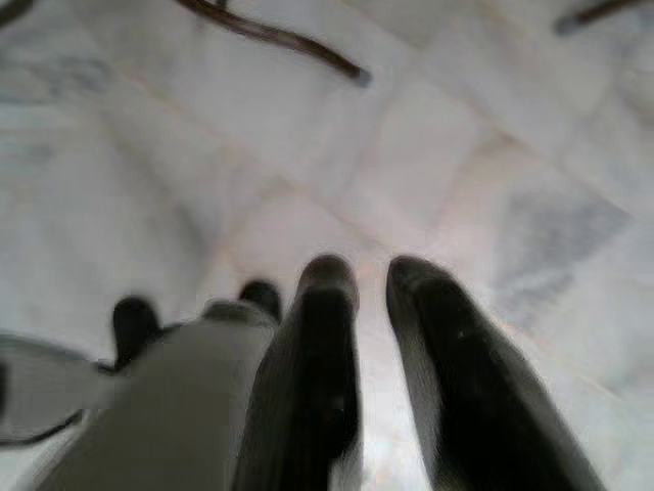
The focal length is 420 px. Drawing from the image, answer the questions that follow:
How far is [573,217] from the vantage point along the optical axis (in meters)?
0.646

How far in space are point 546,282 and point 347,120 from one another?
1.324ft

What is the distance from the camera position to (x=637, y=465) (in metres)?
0.622

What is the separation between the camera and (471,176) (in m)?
0.653

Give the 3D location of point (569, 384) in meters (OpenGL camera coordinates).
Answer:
(0.375, -0.220, -0.630)

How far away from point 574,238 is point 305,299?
69.5 cm

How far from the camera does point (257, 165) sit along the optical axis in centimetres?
65.6

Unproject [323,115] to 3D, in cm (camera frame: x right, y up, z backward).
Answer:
(-0.4, 20.2, -66.1)

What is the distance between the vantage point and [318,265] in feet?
0.278

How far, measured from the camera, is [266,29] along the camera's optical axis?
0.550 meters

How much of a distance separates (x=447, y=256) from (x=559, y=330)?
20.8 cm

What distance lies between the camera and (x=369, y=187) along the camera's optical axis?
654 millimetres

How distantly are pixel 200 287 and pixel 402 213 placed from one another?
336mm

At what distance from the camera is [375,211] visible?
2.138 ft

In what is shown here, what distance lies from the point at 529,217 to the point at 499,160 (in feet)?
0.337

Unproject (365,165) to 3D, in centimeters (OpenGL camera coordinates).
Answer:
(6.2, 12.0, -65.6)

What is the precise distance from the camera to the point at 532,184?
65.1cm

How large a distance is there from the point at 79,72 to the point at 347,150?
1.597ft
